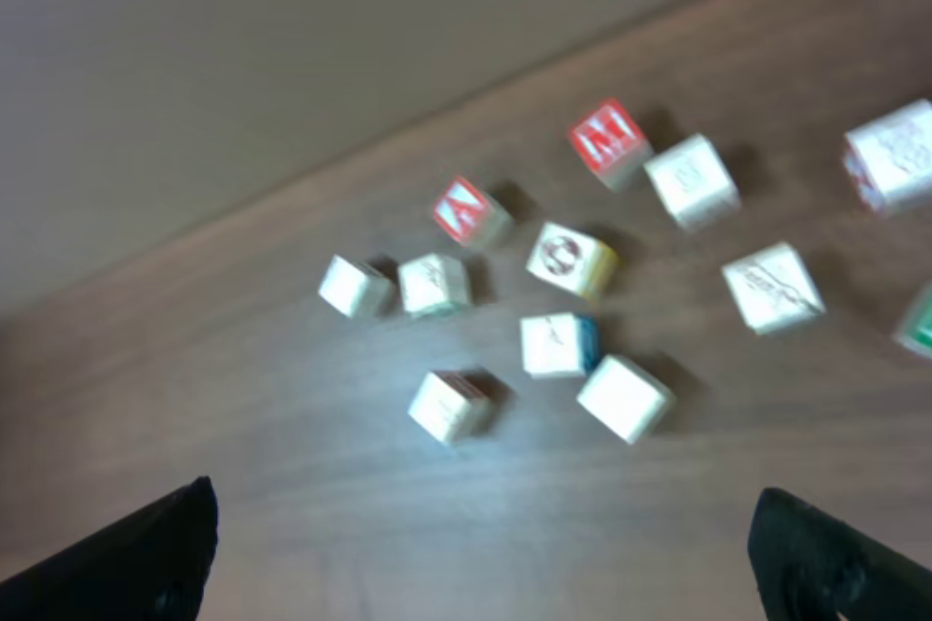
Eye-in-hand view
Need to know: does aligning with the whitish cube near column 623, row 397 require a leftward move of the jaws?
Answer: No
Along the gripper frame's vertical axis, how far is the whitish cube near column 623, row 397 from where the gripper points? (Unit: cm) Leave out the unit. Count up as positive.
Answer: -8.1
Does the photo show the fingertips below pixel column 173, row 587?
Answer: No
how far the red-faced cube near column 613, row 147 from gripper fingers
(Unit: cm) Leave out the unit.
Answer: 23.7
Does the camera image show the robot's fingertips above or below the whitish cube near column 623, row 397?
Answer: Below
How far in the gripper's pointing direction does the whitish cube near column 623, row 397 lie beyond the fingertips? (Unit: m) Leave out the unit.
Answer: 0.160
